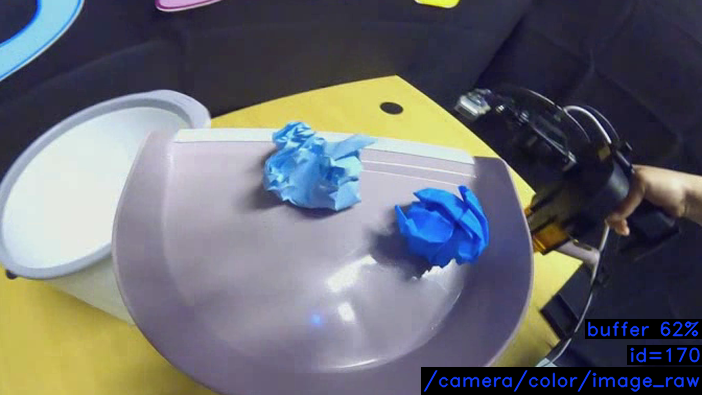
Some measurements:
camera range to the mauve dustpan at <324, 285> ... 0.156 metres
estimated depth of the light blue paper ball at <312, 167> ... 0.168 metres
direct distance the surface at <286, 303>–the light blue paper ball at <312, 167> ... 0.077 metres
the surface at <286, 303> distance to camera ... 0.148 metres
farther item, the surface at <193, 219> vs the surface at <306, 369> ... the surface at <193, 219>
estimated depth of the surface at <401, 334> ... 0.148 metres
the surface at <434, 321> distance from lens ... 0.154 metres
